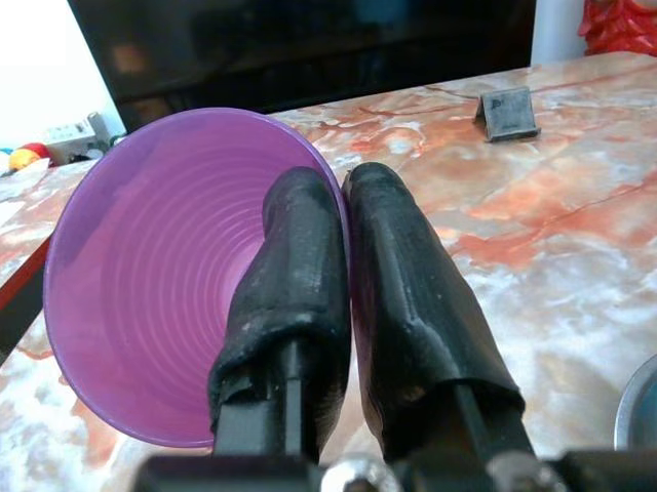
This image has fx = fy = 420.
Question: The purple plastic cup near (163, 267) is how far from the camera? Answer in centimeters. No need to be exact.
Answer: 13 cm

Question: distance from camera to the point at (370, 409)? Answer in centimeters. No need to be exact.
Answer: 8 cm

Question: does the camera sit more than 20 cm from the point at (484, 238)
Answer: yes

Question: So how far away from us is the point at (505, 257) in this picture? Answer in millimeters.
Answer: 345 mm

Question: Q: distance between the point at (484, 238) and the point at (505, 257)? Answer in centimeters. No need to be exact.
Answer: 3 cm

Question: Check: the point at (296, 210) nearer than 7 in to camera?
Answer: yes

